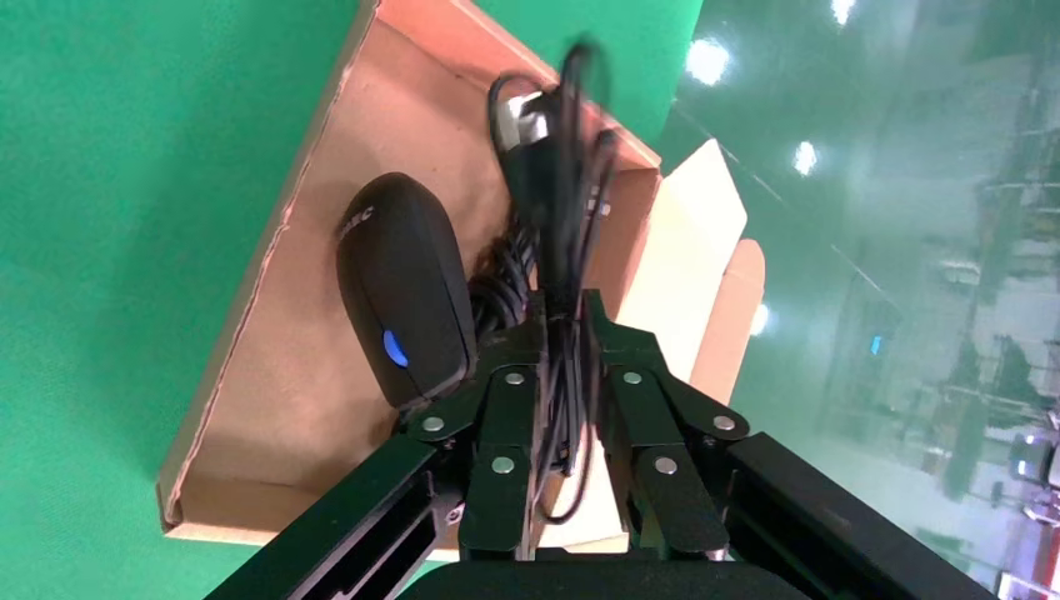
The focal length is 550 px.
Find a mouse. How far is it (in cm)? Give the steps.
Location: (406, 288)
Endpoints: (346, 310), (463, 265)
Apparent size = sqrt((463 - 346)^2 + (310 - 265)^2) = 125 px
Actual size: about 5.8 cm
Depth = focal length * actual size / apparent size = 550 * 5.8 / 125 = 25.5 cm
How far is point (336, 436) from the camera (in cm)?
28.0
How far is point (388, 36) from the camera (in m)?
0.269
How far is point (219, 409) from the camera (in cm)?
24.5
